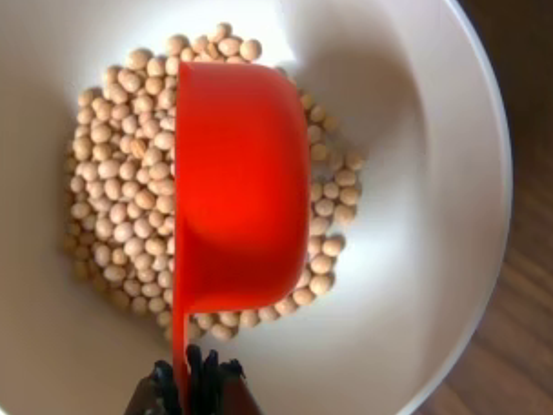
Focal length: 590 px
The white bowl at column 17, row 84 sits 19.0 cm from the camera.
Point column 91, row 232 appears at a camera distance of 21.8 cm.
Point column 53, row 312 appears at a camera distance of 20.0 cm.
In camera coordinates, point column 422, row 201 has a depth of 18.7 cm.
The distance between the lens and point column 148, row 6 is 20.4 cm.
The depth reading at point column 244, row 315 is 21.4 cm.
